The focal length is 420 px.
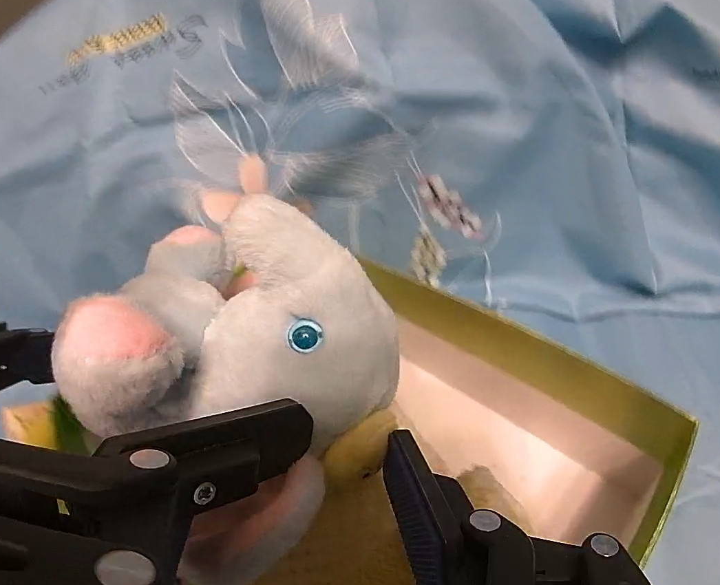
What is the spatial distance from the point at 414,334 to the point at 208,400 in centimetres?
17.2

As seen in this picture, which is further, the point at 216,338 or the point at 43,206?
the point at 43,206

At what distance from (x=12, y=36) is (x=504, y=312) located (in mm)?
543

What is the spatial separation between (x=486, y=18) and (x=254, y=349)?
0.805 ft

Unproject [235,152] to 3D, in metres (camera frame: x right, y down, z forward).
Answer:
(-0.082, -0.097, 0.270)

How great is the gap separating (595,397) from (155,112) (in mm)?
327

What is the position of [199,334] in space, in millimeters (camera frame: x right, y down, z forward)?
(-42, 11, 104)

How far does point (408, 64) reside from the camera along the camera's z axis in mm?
229

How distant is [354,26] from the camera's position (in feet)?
0.721

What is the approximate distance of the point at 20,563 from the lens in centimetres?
3.1

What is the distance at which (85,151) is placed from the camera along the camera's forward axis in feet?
0.897

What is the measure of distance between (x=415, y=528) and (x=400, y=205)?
0.743 ft

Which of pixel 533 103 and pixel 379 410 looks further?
pixel 533 103

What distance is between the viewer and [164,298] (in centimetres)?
10.7

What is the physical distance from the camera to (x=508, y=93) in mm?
240

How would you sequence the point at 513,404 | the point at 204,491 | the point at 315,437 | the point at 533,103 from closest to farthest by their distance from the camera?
the point at 204,491 < the point at 315,437 < the point at 513,404 < the point at 533,103

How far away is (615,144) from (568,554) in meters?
0.280

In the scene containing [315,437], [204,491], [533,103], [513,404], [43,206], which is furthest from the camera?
[43,206]

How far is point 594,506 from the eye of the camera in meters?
0.176

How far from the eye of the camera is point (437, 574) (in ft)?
0.220

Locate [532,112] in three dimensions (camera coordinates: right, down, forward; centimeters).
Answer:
(11.6, -11.8, 24.6)

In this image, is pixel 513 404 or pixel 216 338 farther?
pixel 513 404

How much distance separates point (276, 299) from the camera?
10.3 cm
